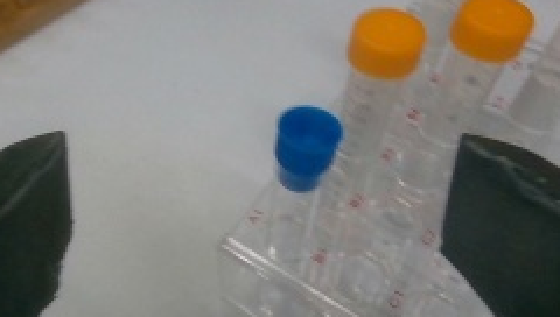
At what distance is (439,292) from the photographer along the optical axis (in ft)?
0.517

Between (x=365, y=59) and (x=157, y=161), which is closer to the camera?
(x=365, y=59)

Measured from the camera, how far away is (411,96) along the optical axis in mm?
208

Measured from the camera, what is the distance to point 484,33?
0.505 ft

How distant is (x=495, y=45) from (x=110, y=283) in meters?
0.176

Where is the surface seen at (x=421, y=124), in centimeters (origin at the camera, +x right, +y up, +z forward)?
(5.2, 1.3, 19.9)

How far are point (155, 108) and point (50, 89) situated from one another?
6.9 cm

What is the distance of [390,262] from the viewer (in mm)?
162

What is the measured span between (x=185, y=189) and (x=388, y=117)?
12.1 cm

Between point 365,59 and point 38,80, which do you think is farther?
point 38,80

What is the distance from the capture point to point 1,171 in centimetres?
7.3

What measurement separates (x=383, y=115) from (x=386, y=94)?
11 mm

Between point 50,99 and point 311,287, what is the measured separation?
21.2 cm

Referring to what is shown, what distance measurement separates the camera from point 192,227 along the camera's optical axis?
0.242 meters

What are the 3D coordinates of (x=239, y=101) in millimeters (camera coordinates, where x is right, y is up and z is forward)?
(-25, 34, 297)

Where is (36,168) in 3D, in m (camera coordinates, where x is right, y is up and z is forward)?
(-0.037, -0.002, 0.074)

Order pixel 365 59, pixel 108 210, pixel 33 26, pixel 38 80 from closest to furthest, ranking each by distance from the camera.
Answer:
pixel 365 59, pixel 108 210, pixel 38 80, pixel 33 26

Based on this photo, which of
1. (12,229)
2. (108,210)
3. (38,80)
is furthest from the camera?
(38,80)

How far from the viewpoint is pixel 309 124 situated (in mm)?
130

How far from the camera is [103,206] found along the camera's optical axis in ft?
0.804

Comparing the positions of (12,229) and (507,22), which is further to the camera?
(507,22)

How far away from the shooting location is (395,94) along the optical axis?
0.528ft

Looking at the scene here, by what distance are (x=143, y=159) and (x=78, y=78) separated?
82 millimetres
